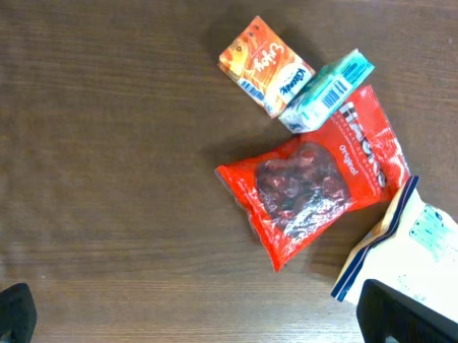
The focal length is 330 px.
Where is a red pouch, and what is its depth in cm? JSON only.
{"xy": [334, 172], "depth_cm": 29.7}
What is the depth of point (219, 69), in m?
0.319
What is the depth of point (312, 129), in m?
0.286
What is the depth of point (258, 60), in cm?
29.0
